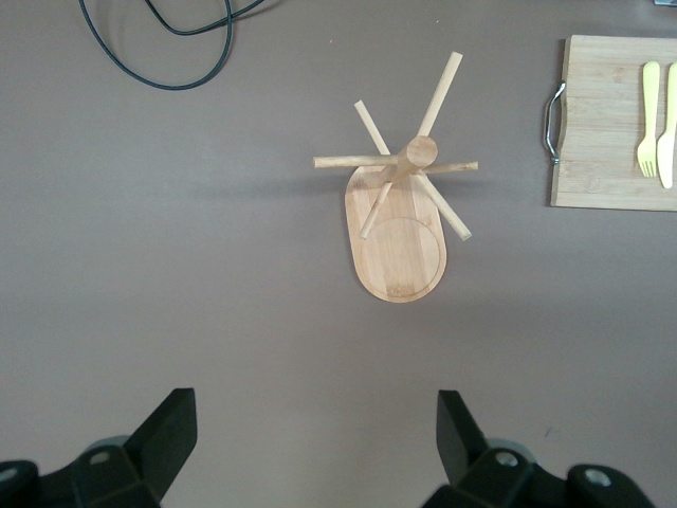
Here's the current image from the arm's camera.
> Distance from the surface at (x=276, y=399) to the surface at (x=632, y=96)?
68.9 cm
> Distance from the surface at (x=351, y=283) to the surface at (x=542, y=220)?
30.2 cm
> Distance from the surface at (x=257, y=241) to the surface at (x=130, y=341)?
25.4 cm
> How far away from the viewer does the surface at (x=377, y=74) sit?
59.3 cm
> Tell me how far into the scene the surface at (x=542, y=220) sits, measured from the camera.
61.5 cm
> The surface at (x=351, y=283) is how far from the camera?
62.5 cm
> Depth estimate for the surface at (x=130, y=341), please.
63.4 cm
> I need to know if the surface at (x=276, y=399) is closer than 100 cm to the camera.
yep
